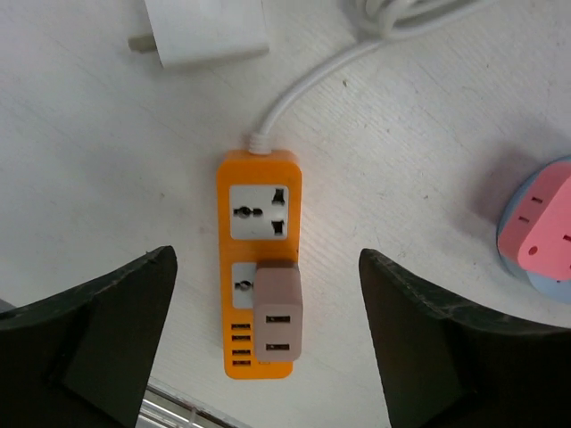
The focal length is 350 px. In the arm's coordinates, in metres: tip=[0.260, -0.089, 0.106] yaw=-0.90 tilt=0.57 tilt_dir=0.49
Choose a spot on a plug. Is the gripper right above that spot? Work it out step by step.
Plug: pixel (278, 300)
Spot straight below the gripper: (259, 214)
Gap right in the picture ≈ 0.007 m
Gap up in the picture ≈ -0.033 m
Picture right, in the arm's axes = (cos(yaw), sin(yaw)) = (cos(-0.90), sin(-0.90)) = (0.622, -0.783)
Picture up, in the arm's axes = (-sin(yaw), cos(yaw)) = (0.783, 0.622)
Move = gap right × picture right + gap up × picture up = 0.007 × (0.622, -0.783) + (-0.033) × (0.783, 0.622) = (-0.021, -0.026) m
Target = tip + move = (0.260, -0.089) + (-0.021, -0.026) = (0.239, -0.115) m
Length of the move = √((-0.021)² + (-0.026)²) = 0.033 m
Lined up (within 0.02 m)? 0.033 ≥ 0.02, so no
